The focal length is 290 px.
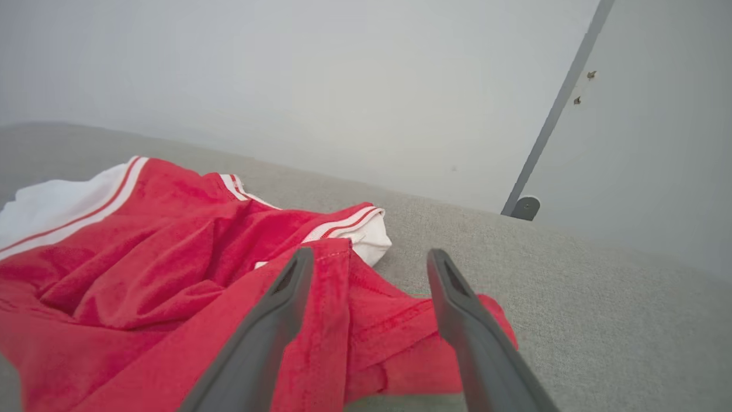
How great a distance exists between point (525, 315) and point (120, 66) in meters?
0.756

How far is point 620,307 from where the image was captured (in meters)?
0.229

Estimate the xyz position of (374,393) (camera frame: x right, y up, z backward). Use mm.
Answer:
(4, -103, -151)

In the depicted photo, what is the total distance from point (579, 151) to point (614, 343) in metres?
0.384

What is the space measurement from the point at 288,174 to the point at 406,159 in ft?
0.741

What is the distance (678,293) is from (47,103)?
3.648 ft

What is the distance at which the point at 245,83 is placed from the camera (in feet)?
1.688

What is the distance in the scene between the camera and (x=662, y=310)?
0.748 ft

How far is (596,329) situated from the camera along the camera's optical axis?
8.18 inches

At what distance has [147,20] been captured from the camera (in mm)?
494

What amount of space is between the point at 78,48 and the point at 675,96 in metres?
1.013

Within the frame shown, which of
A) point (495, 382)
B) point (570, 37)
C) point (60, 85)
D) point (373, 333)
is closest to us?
point (495, 382)

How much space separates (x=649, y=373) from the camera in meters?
0.181

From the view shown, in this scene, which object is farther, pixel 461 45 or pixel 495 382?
pixel 461 45

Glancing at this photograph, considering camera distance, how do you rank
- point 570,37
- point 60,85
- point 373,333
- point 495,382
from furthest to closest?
point 60,85, point 570,37, point 373,333, point 495,382

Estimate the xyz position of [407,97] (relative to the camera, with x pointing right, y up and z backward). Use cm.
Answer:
(6.6, 17.2, -47.2)

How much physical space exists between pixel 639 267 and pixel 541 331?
0.162 metres

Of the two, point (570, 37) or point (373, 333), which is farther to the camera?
point (570, 37)

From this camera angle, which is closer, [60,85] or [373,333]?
[373,333]

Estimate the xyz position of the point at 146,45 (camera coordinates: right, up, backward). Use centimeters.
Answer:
(-38.5, 28.2, -51.6)

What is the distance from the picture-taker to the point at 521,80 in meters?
0.429

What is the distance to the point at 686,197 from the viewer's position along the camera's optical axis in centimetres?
46.8

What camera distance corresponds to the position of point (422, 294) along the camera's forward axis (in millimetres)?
223
